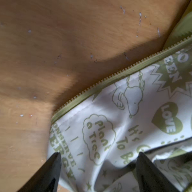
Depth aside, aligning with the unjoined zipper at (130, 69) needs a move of 0.041 meters right and 0.059 meters up.
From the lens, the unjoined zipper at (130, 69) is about 0.130 meters away.
